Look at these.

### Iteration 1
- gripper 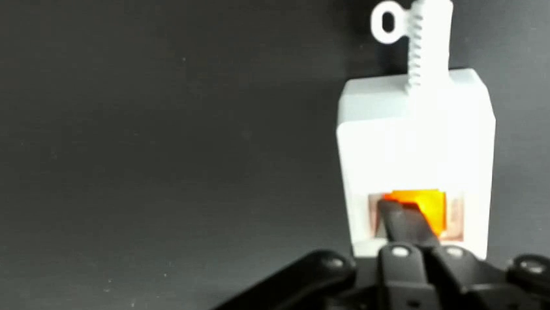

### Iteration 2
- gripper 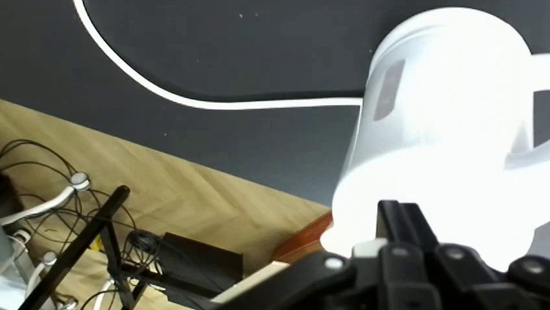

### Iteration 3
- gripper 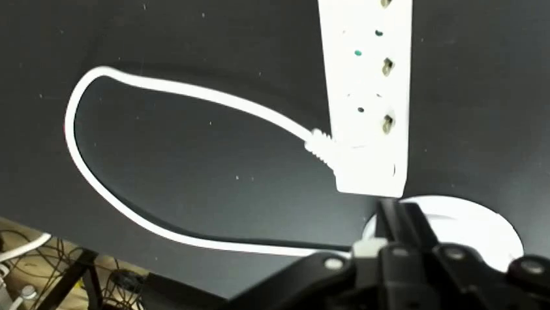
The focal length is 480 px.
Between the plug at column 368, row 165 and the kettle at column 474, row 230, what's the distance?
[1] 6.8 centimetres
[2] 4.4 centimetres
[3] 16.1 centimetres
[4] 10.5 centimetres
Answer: 4
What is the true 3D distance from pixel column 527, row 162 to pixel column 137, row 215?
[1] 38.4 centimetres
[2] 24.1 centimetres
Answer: 1
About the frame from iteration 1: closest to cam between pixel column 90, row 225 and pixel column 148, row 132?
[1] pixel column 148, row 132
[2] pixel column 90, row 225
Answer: 1
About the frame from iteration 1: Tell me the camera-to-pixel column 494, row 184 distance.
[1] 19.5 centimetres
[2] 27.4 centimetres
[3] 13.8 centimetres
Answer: 1
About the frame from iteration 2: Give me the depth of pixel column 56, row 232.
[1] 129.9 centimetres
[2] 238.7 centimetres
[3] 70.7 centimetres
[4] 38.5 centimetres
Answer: 2
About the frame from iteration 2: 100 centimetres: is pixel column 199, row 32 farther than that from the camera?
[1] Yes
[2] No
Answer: 2
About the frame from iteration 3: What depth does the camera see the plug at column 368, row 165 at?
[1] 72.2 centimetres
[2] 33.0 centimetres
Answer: 2
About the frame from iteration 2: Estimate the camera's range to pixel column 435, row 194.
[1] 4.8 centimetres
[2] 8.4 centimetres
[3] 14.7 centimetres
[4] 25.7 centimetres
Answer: 4
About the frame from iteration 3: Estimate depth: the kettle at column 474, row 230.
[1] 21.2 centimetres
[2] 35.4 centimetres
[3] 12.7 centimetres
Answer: 2
